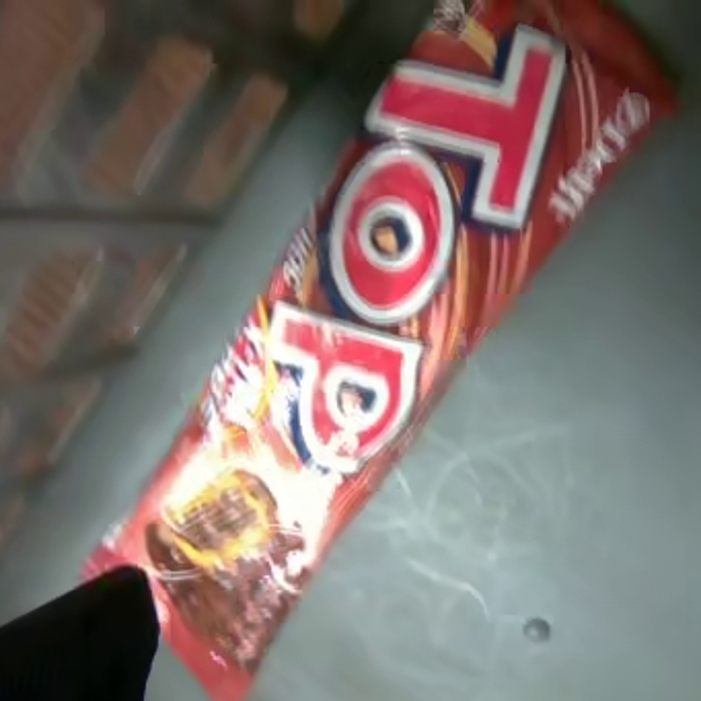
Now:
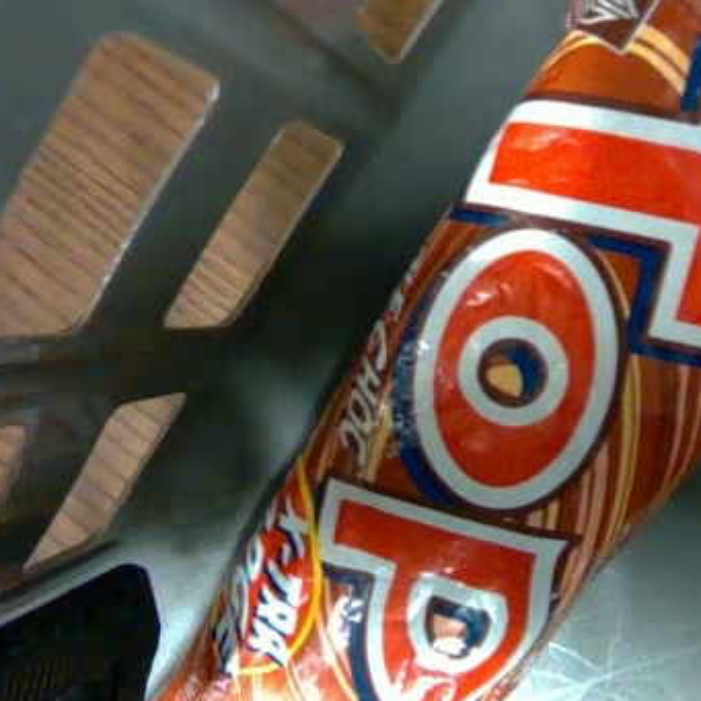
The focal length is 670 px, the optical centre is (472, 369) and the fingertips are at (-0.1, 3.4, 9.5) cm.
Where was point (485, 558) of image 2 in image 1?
[373, 355]
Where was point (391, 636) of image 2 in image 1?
[316, 407]
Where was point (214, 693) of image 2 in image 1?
[202, 451]
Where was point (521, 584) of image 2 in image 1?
[395, 372]
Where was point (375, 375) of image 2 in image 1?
[307, 236]
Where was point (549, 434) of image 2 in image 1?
[413, 275]
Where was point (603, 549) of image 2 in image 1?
[448, 353]
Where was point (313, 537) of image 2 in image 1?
[266, 342]
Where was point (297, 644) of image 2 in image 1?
[257, 416]
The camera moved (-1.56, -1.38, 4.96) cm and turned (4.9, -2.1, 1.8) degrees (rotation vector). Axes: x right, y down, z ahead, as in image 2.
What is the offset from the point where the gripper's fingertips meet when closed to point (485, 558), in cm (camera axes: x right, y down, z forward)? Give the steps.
In image 1: (373, 355)
Lens distortion: small
Without the rotation = (373, 355) rotated by (-4.9, 2.1, -1.8) degrees = (398, 415)
Disparity in y = 415 − 558 = -143 px
Pixels from centre = 415 − 369 = 46 px
Depth = (focal length × move down − pixels from centre × move ahead) ÷ disparity = (670 × (-1.38) − 46 × 4.96) ÷ (-143) = (-924.6 − 228.16) ÷ (-143) = -1152.76 ÷ (-143) = 8.1 cm
Right of the camera = (x − centre x) × depth ÷ focal length = (485 − 472) × 8.1 ÷ 670 = 0.2 cm
Down from the camera = (y − centre y) × depth ÷ focal length = (558 − 369) × 8.1 ÷ 670 = 2.3 cm
Offset = (right, down, depth) − fingertips = (0.2, 2.3, 8.1) − (-0.1, 3.4, 9.5) = (0.3, -1.1, -1.4) cm
If I closed now, would that point be between the fingertips? maybe
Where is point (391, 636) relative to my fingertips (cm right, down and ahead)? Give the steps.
In image 1: (316, 407)
Lens distortion: small
Without the rotation = (316, 407) rotated by (-4.9, 2.1, -1.8) degrees = (343, 469)
Disparity in y = 469 − 636 = -167 px
Pixels from centre = 469 − 369 = 100 px
Depth = (focal length × move down − pixels from centre × move ahead) ÷ disparity = (670 × (-1.38) − 100 × 4.96) ÷ (-167) = (-924.6 − 496) ÷ (-167) = -1420.6 ÷ (-167) = 8.5 cm
Right of the camera = (x − centre x) × depth ÷ focal length = (391 − 472) × 8.5 ÷ 670 = -1.0 cm
Down from the camera = (y − centre y) × depth ÷ focal length = (636 − 369) × 8.5 ÷ 670 = 3.4 cm
Offset = (right, down, depth) − fingertips = (-1.0, 3.4, 8.5) − (-0.1, 3.4, 9.5) = (-0.9, 0.0, -1.0) cm
If I closed now, would that point be between the fingertips? yes
